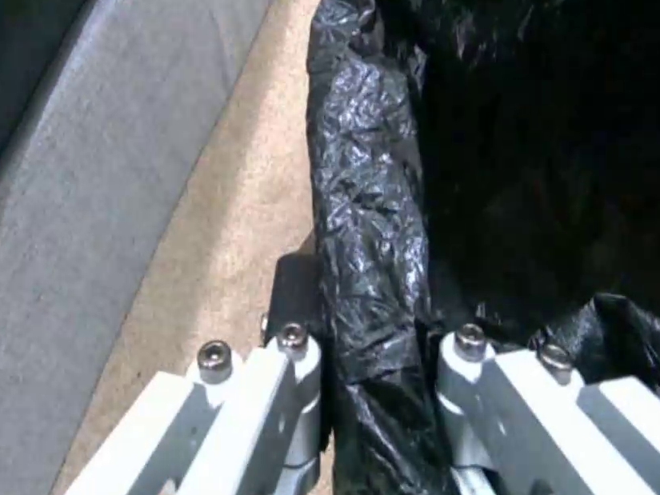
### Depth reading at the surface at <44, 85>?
Roughly 25.9 cm from the viewpoint.

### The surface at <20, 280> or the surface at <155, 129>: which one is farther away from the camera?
The surface at <155, 129> is further.

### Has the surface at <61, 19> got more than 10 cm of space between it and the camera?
Yes

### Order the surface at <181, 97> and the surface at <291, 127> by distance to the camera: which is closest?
The surface at <181, 97> is nearer.

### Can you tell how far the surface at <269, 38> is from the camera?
It's roughly 50.7 cm from the lens.

